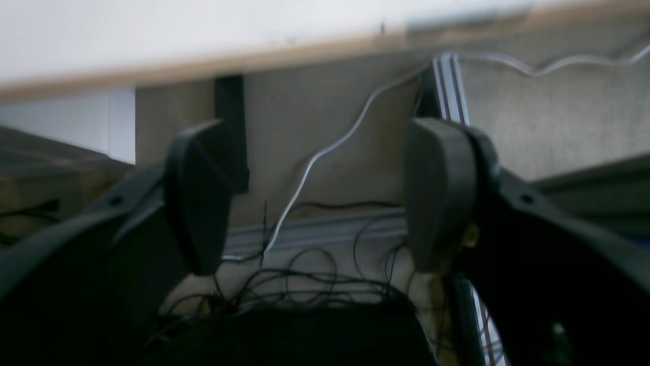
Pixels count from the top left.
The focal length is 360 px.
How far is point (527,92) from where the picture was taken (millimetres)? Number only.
931
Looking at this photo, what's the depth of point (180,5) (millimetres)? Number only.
186
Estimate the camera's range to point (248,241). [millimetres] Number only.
996
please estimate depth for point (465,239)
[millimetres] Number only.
87
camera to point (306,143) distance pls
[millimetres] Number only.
1003
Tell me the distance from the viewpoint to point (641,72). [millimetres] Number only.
898
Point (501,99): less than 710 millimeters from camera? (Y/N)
N
